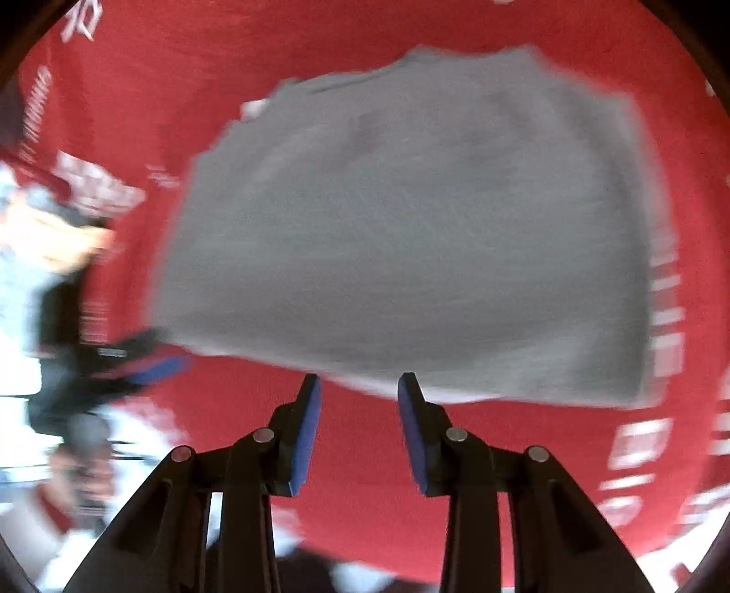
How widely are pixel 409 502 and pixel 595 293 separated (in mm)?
168

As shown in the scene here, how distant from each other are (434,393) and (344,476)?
0.299 feet

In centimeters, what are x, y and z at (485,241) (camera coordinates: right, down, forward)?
(6.9, -3.9, 13.8)

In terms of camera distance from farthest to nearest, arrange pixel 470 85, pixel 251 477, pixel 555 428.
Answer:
pixel 470 85 → pixel 555 428 → pixel 251 477

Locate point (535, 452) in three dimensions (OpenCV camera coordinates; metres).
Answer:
(0.054, 0.043, 0.065)

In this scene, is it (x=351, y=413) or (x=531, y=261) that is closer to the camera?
(x=531, y=261)

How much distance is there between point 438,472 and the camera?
0.07m

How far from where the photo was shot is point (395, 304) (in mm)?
152

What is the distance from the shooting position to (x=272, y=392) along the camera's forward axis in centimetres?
19.5

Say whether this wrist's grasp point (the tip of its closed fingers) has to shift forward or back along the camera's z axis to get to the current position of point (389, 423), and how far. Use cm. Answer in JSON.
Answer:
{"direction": "forward", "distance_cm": 2.8}

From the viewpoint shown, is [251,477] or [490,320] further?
[490,320]

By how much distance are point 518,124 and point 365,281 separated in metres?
0.16

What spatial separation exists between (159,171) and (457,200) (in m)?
0.53

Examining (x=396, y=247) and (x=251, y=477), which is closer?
(x=251, y=477)

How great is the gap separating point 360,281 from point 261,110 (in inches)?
10.12

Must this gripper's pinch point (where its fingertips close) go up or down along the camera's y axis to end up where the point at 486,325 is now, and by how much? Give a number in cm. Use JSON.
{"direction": "up", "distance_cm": 3.0}

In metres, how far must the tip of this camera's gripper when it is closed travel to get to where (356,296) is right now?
0.06

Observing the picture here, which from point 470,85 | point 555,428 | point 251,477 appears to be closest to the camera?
point 251,477

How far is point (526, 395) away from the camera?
120 mm

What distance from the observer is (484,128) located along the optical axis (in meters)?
0.15

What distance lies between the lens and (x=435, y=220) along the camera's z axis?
0.15 m

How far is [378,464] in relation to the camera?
15.9 centimetres

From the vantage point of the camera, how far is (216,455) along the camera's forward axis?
73mm

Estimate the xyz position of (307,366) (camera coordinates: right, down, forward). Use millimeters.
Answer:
(-32, 34, 171)

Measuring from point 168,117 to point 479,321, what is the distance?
1.552ft

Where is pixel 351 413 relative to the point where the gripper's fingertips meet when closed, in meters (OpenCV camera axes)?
(-0.006, 0.027, 0.038)

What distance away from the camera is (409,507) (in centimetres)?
14.9
